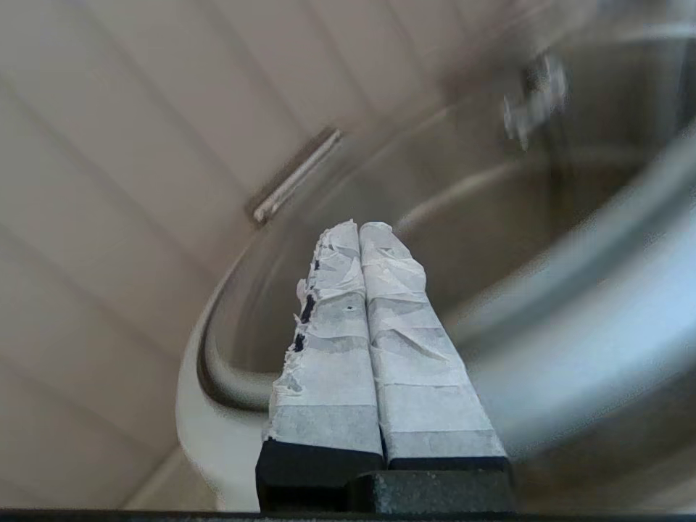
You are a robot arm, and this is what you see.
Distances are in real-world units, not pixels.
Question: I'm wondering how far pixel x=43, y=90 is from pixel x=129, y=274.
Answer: 0.144 m.

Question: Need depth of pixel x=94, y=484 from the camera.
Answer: 0.391 m.

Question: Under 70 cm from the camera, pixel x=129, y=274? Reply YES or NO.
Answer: YES.

